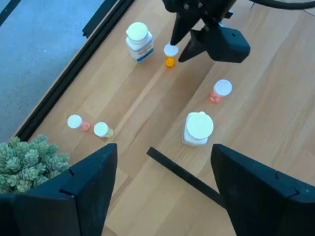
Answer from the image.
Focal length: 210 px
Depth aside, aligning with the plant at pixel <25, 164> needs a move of eight inches to the left and five inches down.
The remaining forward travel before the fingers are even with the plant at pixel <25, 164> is eight inches.
